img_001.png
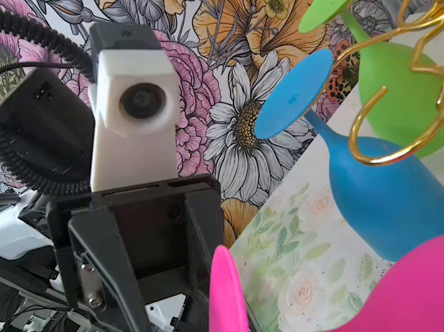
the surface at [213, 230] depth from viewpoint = 0.176 meters
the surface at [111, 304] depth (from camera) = 0.176 meters
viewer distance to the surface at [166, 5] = 0.726 meters
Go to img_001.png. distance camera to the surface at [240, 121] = 0.814 meters
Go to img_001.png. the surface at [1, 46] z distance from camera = 0.678 meters
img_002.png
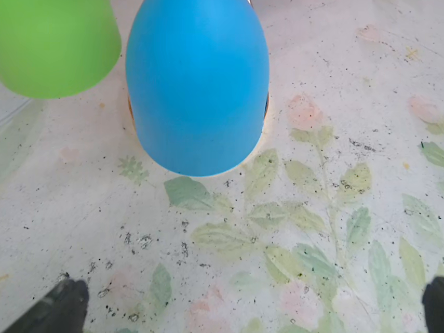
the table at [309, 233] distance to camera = 0.352 meters
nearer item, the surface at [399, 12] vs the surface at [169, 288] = The surface at [169, 288]
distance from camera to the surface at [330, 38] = 0.460 meters
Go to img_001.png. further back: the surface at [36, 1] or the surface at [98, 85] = The surface at [36, 1]
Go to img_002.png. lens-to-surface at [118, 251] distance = 0.339 meters
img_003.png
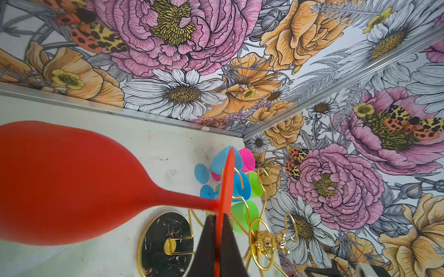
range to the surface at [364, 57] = 0.625 meters
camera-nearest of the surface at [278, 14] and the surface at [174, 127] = The surface at [278, 14]
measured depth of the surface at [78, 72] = 0.355 meters
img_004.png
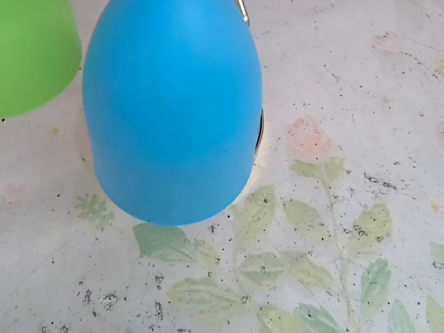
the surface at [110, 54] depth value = 0.159 meters
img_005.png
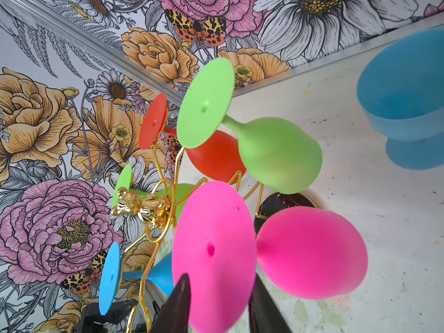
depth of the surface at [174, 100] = 0.847 meters
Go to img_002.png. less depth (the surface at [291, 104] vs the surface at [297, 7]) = The surface at [291, 104]
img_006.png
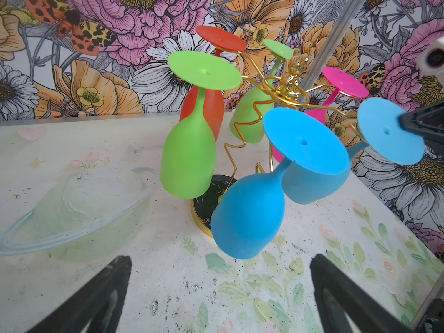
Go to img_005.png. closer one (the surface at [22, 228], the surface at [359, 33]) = The surface at [359, 33]
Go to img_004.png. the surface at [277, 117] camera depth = 0.428 meters
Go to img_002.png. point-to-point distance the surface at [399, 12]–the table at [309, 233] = 0.367 meters
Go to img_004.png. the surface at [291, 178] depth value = 0.397 meters
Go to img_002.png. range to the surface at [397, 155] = 0.391 meters
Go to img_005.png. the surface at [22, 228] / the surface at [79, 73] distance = 0.492 meters
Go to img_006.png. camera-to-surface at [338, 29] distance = 0.702 meters
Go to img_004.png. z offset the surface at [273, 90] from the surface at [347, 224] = 0.064 meters
